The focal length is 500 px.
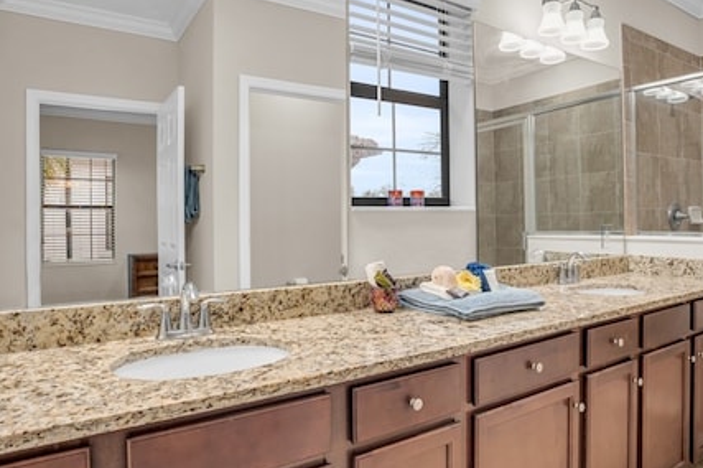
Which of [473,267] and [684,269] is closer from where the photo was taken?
[473,267]

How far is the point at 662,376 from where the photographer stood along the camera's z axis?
6.62 ft

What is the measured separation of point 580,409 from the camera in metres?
1.67

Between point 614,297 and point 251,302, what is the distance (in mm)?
1441

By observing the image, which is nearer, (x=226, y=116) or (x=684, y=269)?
(x=226, y=116)

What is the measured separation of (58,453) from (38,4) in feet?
3.89

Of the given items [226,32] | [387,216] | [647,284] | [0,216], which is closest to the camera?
[0,216]

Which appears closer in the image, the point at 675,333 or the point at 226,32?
the point at 226,32

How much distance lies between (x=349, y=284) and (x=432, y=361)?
0.59 m

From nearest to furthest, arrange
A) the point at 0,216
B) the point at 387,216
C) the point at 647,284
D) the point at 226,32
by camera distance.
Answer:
the point at 0,216
the point at 226,32
the point at 387,216
the point at 647,284

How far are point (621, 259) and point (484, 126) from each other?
1.30m

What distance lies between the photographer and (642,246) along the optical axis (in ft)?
9.34

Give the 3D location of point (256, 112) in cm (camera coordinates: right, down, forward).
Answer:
(-32, -41, 172)

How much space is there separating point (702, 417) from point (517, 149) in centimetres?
153

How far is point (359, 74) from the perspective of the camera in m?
1.91

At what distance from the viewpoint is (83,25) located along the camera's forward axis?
1440mm

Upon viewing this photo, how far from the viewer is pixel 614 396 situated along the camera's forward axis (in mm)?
1791

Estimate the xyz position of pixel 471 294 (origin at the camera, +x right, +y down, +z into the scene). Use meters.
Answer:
(0.43, 0.21, 1.77)

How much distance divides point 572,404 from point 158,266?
139 cm

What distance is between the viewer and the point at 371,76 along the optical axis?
1940mm

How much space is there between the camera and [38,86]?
4.56ft

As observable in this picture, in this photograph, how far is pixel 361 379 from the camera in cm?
118

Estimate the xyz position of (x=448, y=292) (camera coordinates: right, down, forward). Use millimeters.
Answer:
(348, 206, 1761)
